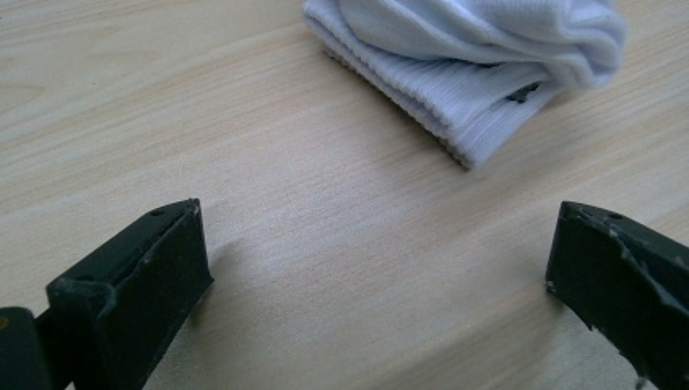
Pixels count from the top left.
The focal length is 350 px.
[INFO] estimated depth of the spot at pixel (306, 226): 104 millimetres
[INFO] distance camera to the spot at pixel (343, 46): 118 millimetres
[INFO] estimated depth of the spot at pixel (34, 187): 110 millimetres
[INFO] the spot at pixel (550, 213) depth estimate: 105 millimetres
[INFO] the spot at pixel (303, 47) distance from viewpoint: 135 millimetres
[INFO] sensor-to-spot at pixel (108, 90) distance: 127 millimetres
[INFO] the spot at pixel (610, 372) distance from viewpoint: 87 millimetres
